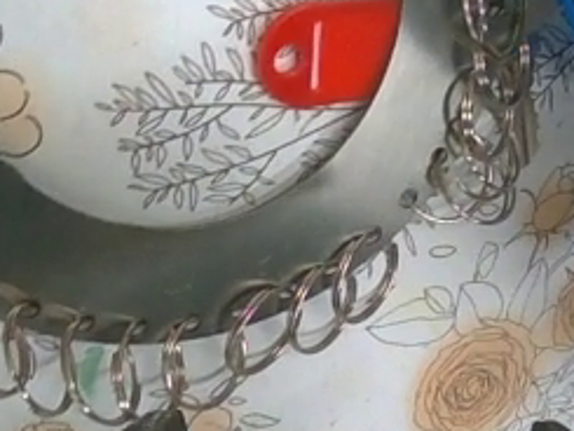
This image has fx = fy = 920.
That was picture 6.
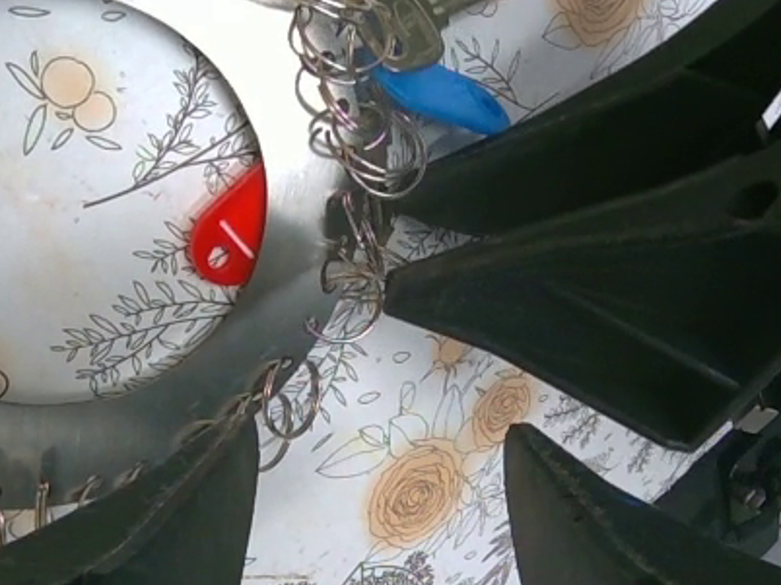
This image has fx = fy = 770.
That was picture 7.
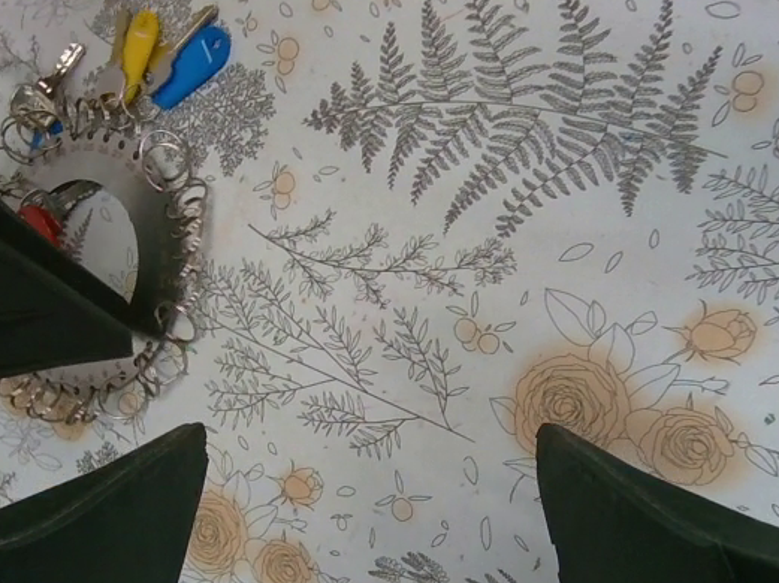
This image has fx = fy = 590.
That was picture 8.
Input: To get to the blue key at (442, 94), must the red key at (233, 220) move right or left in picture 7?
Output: Right.
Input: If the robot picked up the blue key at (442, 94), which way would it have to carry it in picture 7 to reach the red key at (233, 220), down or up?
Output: Down.
